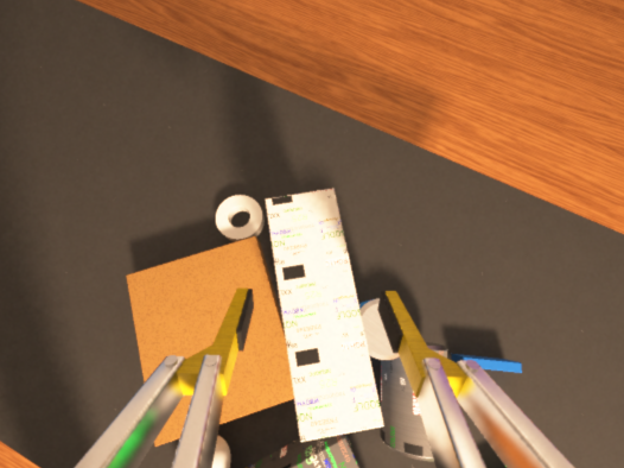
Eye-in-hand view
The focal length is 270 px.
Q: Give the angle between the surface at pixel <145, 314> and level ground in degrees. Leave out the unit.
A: 0
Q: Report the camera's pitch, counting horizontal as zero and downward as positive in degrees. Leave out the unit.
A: 73
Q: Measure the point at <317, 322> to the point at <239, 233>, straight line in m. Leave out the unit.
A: 0.240
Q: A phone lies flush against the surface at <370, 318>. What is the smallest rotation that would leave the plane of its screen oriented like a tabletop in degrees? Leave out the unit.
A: 0
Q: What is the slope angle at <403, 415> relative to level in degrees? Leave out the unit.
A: 37
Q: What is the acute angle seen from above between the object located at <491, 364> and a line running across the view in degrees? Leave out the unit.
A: 5
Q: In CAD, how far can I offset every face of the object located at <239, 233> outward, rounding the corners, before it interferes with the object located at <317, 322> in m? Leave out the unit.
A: 0.053
